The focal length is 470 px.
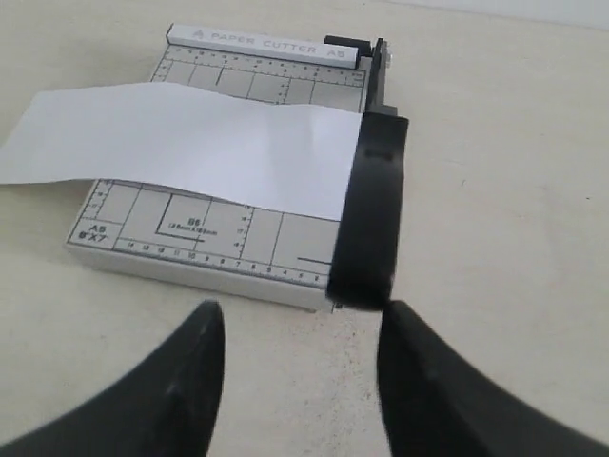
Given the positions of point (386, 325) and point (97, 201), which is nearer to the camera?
point (386, 325)

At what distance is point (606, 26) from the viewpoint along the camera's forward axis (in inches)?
18.57

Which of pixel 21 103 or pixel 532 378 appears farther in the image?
pixel 21 103

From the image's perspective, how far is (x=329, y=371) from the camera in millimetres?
296

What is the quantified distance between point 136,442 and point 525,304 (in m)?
0.313

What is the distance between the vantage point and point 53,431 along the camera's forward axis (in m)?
0.064

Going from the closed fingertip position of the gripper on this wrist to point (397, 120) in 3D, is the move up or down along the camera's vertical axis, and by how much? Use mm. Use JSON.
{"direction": "up", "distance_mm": 67}

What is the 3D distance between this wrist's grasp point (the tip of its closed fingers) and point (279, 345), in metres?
0.193

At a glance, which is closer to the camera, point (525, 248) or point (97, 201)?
point (97, 201)

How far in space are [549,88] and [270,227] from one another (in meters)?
0.304

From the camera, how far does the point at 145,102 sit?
0.368 meters

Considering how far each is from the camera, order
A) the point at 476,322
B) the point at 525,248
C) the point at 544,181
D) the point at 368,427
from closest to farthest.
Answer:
the point at 368,427, the point at 476,322, the point at 525,248, the point at 544,181

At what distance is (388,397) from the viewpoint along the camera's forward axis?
0.106 metres

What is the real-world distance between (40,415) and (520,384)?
0.291 metres

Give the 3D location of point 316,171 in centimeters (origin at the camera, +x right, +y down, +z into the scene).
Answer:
(1.0, -2.7, 33.3)

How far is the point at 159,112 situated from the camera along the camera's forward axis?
361mm

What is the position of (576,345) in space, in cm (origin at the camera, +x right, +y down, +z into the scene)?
(17.6, 8.8, 30.5)

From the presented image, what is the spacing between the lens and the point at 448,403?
74mm

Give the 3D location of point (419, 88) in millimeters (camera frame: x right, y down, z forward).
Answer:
(107, -112, 435)

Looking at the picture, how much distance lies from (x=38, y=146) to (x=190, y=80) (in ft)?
0.418

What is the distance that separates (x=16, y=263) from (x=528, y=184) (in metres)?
0.388

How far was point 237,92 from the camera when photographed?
1.239 feet

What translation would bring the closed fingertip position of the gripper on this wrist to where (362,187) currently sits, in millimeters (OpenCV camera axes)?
(20, -39, 31)

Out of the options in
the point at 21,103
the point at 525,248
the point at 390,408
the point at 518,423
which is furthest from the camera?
the point at 21,103

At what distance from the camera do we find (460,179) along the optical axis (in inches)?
14.86

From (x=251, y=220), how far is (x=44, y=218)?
0.166 m

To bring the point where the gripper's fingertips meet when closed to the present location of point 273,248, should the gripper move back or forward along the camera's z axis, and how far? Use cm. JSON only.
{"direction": "forward", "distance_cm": 18.0}
